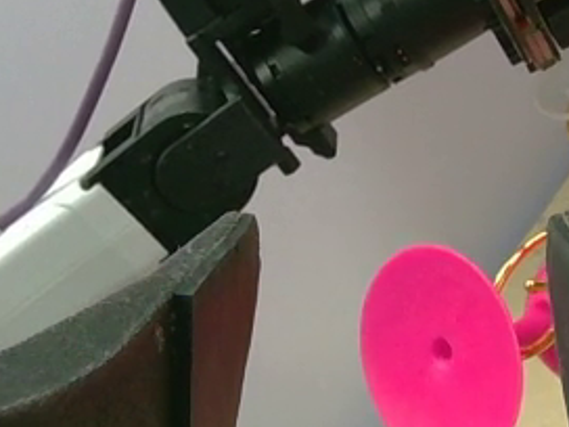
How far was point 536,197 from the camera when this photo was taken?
3.087 feet

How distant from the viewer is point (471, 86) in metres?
0.903

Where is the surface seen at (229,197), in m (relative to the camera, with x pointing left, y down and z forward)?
(0.024, -0.008, 0.388)

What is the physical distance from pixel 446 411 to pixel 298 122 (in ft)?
0.537

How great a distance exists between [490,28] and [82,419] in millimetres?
322

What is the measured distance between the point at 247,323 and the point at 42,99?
2.193 ft

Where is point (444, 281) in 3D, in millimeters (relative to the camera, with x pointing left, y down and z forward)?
(-55, 23, 278)

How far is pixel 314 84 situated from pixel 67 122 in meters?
0.449

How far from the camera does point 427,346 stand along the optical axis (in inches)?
11.44

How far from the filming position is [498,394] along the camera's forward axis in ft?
0.852

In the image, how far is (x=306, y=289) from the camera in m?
0.862

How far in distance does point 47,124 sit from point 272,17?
0.444m

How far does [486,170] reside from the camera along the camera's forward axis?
36.12 inches

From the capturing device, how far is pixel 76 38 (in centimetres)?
76.9

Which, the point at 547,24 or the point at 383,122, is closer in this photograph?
the point at 547,24

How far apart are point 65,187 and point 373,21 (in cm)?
16.0

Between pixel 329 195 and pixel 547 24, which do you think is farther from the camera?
pixel 329 195

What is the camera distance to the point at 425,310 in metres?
0.289

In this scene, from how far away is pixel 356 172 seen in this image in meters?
0.866

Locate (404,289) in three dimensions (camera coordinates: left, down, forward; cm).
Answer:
(-4.4, 2.7, 29.6)
